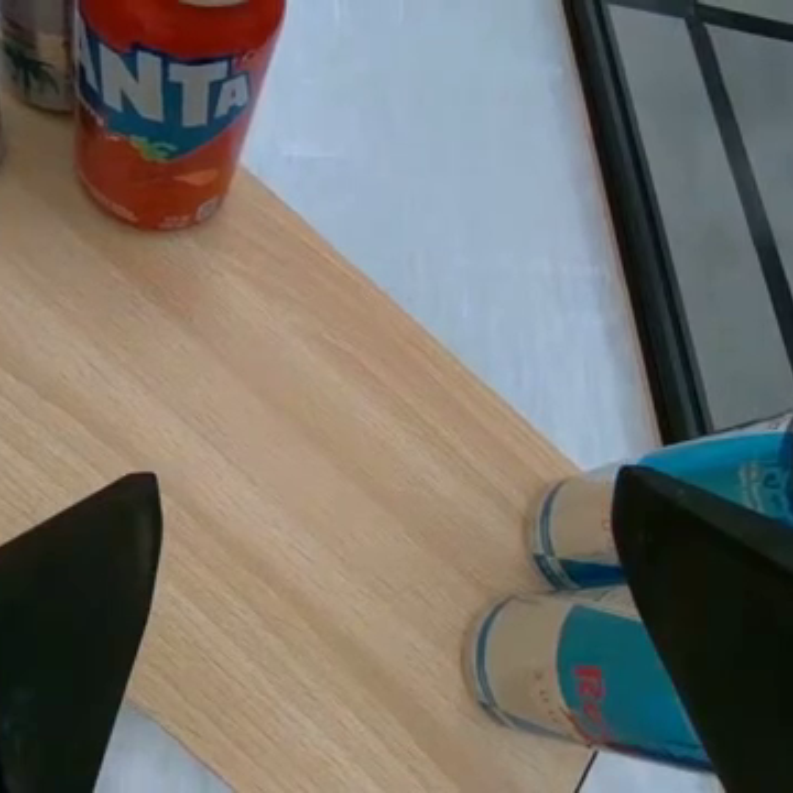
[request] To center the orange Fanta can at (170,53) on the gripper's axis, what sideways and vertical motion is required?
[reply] left: 5.4 cm, then up: 7.6 cm
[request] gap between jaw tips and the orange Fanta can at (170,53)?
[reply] 16.5 cm
